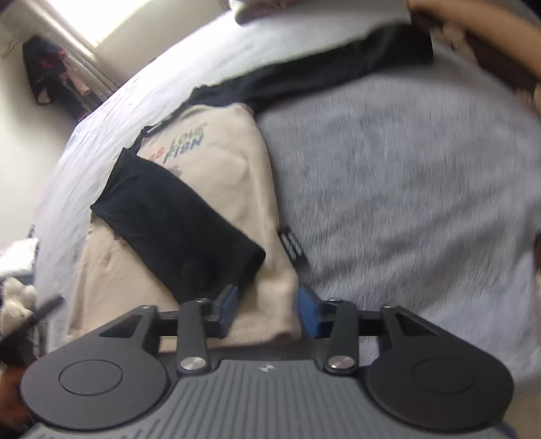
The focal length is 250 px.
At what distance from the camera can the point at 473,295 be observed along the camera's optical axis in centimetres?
11.8

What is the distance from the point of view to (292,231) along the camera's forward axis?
20.7cm

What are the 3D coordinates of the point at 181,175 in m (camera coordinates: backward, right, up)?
(-0.318, -0.114, 0.072)

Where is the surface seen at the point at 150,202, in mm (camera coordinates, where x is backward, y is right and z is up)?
(-313, -158, 36)

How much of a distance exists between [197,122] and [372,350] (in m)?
0.398

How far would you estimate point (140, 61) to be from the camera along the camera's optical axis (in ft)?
6.348

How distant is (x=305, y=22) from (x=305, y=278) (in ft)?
1.955

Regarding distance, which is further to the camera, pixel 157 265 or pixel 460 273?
pixel 157 265

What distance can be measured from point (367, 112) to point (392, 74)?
0.274 ft

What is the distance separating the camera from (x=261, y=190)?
225 millimetres

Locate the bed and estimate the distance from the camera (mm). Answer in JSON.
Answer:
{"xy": [388, 168], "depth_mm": 189}

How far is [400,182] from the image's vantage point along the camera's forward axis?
0.585 ft

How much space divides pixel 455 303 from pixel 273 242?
14.3 cm

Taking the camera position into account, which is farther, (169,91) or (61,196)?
(61,196)

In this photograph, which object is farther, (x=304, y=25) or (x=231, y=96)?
(x=304, y=25)

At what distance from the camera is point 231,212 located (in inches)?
9.51

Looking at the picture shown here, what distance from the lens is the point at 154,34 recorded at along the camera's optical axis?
1.744 m

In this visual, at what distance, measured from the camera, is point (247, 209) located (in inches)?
9.21

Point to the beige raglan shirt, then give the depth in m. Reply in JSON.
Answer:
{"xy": [216, 158], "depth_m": 0.298}
